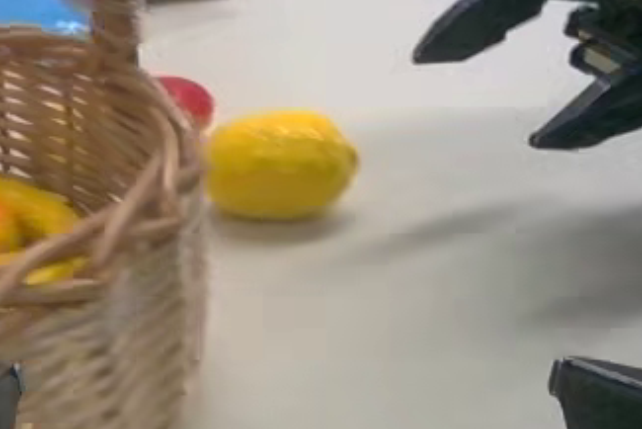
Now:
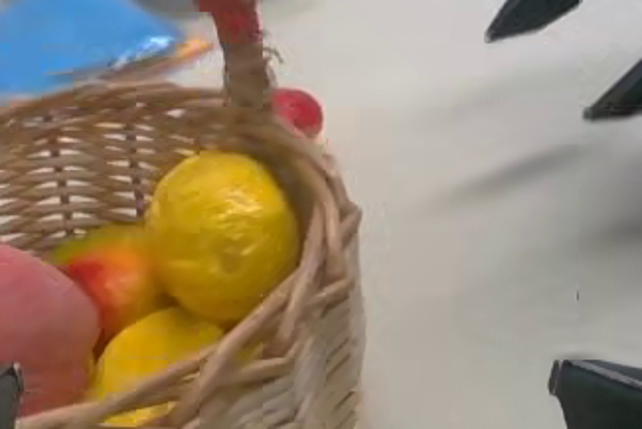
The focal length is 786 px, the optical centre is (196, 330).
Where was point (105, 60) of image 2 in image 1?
hidden
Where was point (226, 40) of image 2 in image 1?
out of view
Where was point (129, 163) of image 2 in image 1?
out of view
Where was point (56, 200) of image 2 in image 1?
out of view
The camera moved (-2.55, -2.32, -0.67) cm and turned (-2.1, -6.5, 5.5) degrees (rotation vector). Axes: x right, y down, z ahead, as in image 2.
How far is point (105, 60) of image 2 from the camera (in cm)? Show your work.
In image 1: hidden, so can't triangulate
Depth ~ 56.9 cm
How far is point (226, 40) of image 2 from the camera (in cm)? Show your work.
In image 1: out of view, so can't triangulate
Depth ~ 24.2 cm
